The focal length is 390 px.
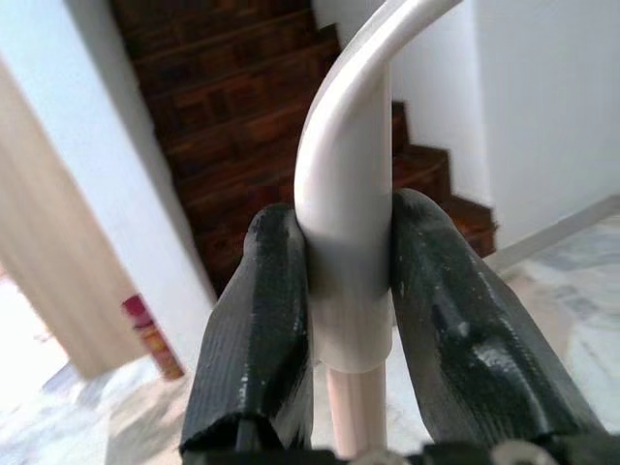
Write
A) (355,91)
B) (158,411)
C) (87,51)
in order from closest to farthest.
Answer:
1. (355,91)
2. (87,51)
3. (158,411)

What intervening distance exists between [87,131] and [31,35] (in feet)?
0.67

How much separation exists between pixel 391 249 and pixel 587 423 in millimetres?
49

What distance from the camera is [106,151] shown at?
0.84 meters

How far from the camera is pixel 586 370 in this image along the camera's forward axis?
0.91m

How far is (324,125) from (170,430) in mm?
1266

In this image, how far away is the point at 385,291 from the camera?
0.09 meters

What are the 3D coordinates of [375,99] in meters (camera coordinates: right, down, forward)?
(0.011, -0.022, 0.067)

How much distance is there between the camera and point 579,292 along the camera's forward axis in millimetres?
1130

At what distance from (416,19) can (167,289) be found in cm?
98.5

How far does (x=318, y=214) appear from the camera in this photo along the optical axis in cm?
7.9

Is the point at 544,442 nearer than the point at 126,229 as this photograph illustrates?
Yes

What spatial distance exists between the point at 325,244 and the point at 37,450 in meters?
1.55

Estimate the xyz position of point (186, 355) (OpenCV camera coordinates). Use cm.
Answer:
(-33.1, 34.4, 103.3)

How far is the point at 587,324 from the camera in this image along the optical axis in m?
1.02

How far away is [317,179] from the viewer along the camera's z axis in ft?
0.25

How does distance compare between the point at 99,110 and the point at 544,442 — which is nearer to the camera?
the point at 544,442

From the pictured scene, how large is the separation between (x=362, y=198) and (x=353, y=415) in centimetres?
7.2

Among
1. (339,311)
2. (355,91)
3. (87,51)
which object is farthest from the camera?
(87,51)

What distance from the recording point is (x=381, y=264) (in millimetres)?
86

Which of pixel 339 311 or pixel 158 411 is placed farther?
pixel 158 411

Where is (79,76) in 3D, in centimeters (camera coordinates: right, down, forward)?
(-48.0, -30.9, 80.8)

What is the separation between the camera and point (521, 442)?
7.6 centimetres
